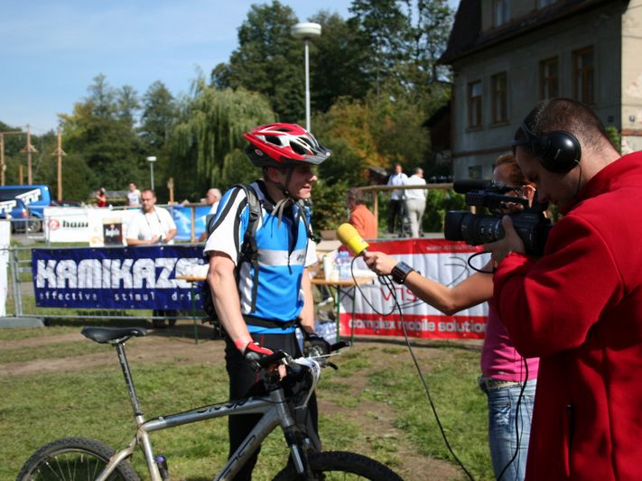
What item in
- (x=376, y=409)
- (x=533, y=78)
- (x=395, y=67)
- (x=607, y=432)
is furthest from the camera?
(x=395, y=67)

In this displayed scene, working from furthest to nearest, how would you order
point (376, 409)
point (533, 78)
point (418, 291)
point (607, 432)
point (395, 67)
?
point (395, 67) → point (533, 78) → point (376, 409) → point (418, 291) → point (607, 432)

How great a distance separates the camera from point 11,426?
19.3ft

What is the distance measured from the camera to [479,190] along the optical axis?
7.72 feet

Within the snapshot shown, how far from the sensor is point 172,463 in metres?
4.89

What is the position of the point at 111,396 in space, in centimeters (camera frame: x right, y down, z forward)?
(-213, 159, 670)

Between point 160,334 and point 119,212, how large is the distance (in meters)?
11.9

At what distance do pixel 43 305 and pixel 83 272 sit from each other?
3.16 ft

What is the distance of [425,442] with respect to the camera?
17.2 ft

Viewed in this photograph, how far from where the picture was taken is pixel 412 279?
2502 millimetres

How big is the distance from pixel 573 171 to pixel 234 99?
137ft

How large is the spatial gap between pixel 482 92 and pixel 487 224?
102 ft

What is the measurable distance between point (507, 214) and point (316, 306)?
374 inches

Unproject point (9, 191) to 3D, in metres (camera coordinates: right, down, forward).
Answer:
(-20.24, -3.17, 42.72)

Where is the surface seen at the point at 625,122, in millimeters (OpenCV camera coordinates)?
(10573, -4111, 23185)

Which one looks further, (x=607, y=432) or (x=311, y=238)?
(x=311, y=238)

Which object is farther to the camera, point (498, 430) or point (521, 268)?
point (498, 430)

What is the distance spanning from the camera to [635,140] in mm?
23348

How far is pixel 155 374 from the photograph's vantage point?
7.48 m

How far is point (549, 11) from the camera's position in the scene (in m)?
26.4

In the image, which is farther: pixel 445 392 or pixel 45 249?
pixel 45 249

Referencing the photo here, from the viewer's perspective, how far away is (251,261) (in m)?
3.21

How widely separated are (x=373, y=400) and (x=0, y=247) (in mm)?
7445
